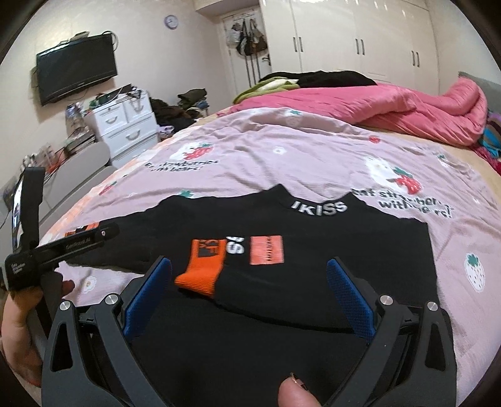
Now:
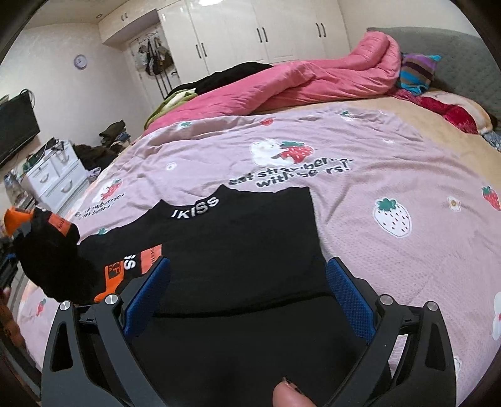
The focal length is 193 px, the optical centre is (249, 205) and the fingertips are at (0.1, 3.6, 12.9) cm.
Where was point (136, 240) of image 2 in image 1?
[239, 220]
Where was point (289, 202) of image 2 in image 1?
[411, 232]
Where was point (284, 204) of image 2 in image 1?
[407, 233]
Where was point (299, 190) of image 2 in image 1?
[420, 224]
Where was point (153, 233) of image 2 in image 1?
[264, 219]
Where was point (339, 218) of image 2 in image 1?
[443, 261]
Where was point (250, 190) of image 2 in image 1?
[377, 208]
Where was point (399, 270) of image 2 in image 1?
[472, 316]
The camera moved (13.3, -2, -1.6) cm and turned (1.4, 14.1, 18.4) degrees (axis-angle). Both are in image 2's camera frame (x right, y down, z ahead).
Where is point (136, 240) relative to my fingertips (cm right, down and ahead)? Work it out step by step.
Same point in image 1: (239, 220)
Lens distortion: too large to triangulate
Depth: about 30.0 cm
Right of the camera: about -20.4 cm
Down from the camera: about 6.2 cm
From the fingertips = (right, down, depth) - fingertips = (-20.4, 6.2, 30.0) - (0.1, 3.6, 12.9) = (-20.5, 2.6, 17.1) cm
Between the fingers? no
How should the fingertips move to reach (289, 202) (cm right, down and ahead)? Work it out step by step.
Same point in image 1: (411, 232)
Lens distortion: too large to triangulate
Depth: about 27.9 cm
Right of the camera = (x - centre x) * depth / focal length = (289 - 249) * 27.9 / 193 = 5.8 cm
Down from the camera = (y - centre y) * depth / focal length = (202 - 205) * 27.9 / 193 = -0.4 cm
From the fingertips = (right, down, depth) - fingertips = (5.8, -0.4, 27.9) - (0.1, 3.6, 12.9) = (5.7, -4.0, 15.0) cm
Between the fingers? no
